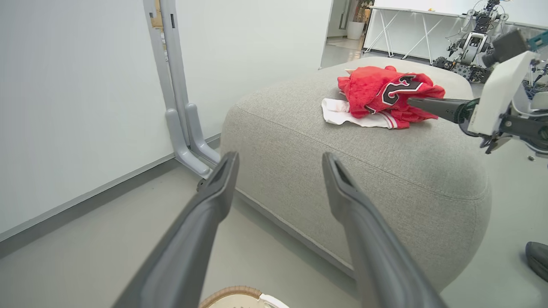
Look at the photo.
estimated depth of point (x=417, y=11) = 117.6 in.
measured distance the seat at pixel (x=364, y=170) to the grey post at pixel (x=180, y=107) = 23.3 in.
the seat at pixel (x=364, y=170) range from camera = 13.3 in.
